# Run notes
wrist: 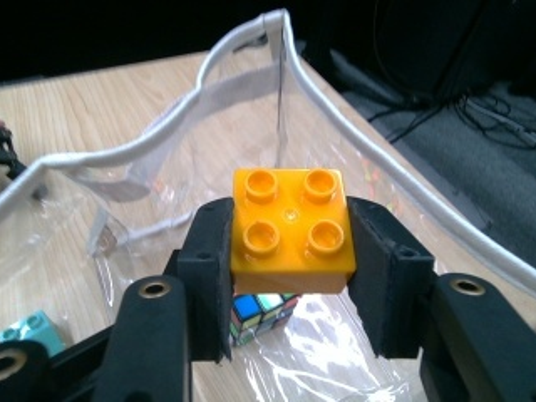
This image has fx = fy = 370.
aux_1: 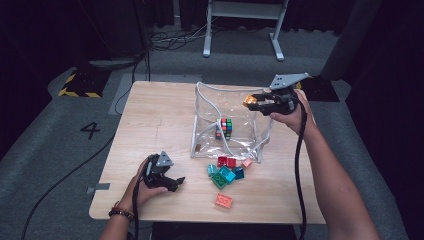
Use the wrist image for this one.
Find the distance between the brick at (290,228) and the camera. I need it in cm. 9.9 cm
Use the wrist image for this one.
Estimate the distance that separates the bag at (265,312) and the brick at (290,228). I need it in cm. 18.3 cm
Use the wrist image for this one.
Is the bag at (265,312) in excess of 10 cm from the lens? Yes
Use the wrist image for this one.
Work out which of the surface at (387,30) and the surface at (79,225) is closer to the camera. The surface at (79,225)
